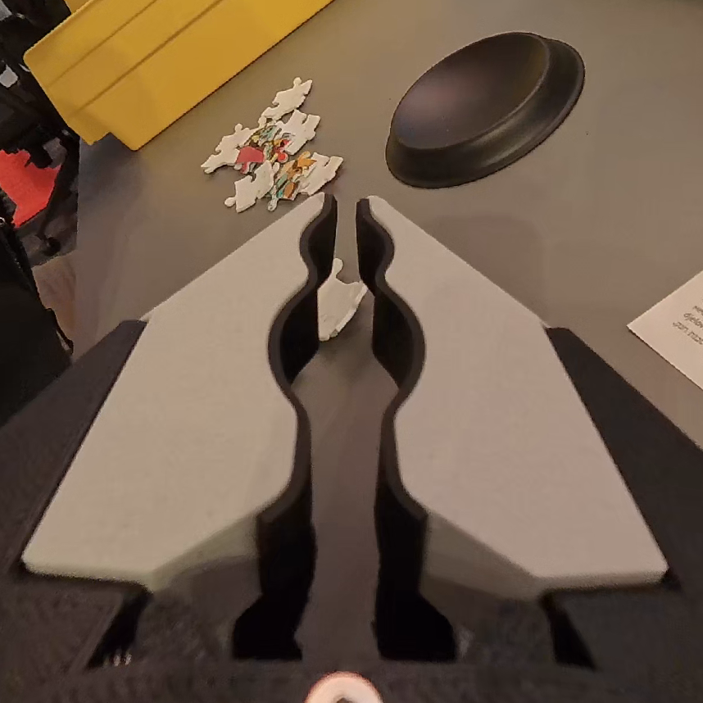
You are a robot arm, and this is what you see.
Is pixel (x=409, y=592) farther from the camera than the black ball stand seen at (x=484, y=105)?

Nope.

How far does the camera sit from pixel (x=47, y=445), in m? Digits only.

0.078

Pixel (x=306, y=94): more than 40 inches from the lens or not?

Nope.

